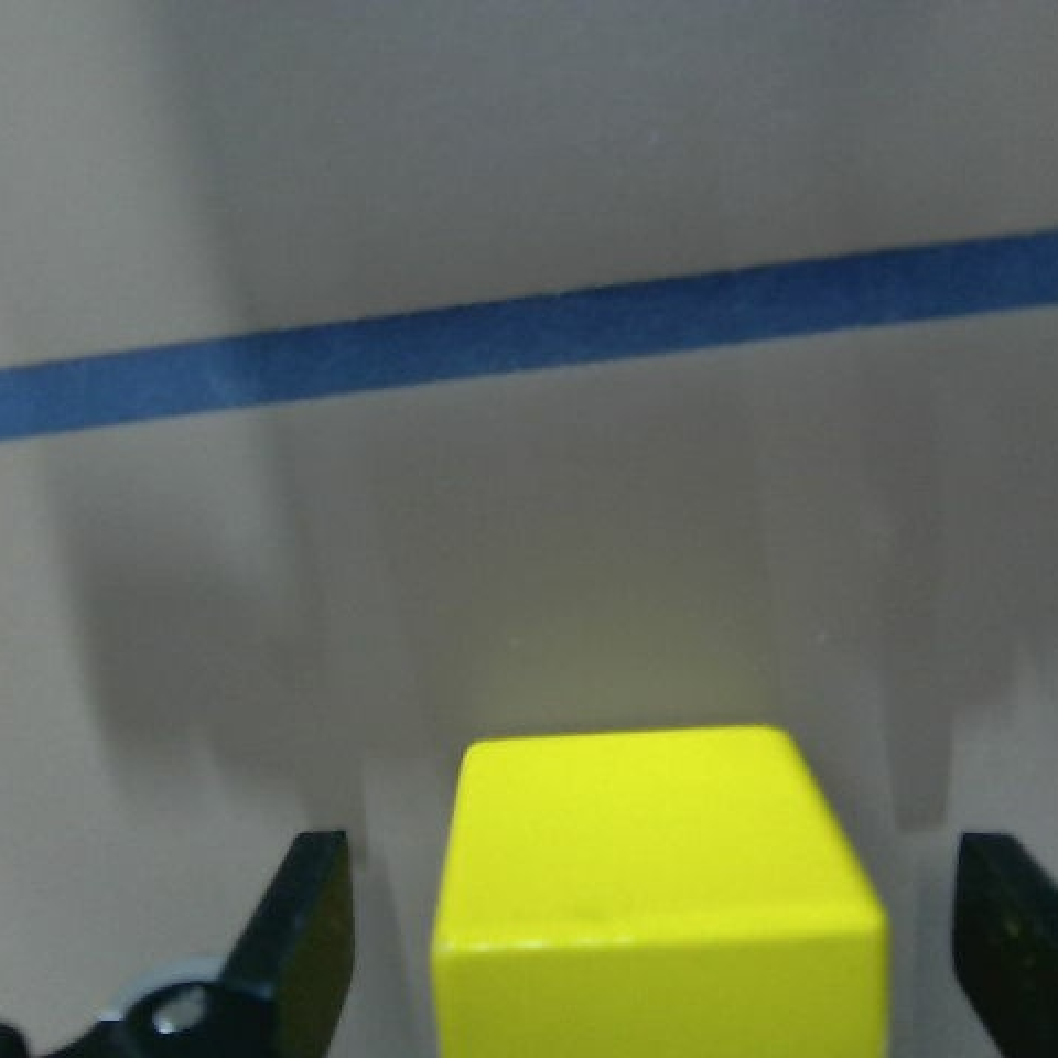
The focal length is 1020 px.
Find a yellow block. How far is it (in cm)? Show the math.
Position in the image: (657, 904)
Opposite edges: (439, 891), (873, 891)
Apparent size = 873 - 439 = 434 px
Real size ≈ 5.3 cm
Depth = focal length · real size / apparent size = 1020 · 5.3 / 434 = 12.5 cm
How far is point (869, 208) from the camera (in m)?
0.148
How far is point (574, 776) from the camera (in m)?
0.154
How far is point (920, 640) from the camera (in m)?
0.164
